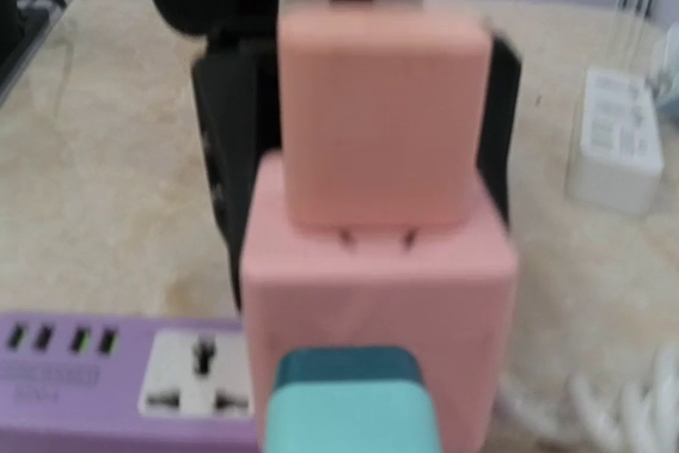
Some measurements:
Measuring how far the pink cube socket at pixel (384, 80) is from the purple power strip at pixel (57, 423), with the tape's end hooked on the pink cube socket at pixel (384, 80), which way does the tape run across the photo: left or right? Return JSON.
Answer: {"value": "left"}
Moving a pointer leftward across the image, is the purple power strip at pixel (57, 423) reached after the pink cube socket at pixel (384, 80)? Return JSON.
Answer: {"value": "yes"}
Ranking the objects by how close they appear to the image's bottom edge, closest first, does the pink cube socket at pixel (384, 80) rank above the purple power strip at pixel (57, 423)? Return JSON.
Answer: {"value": "no"}
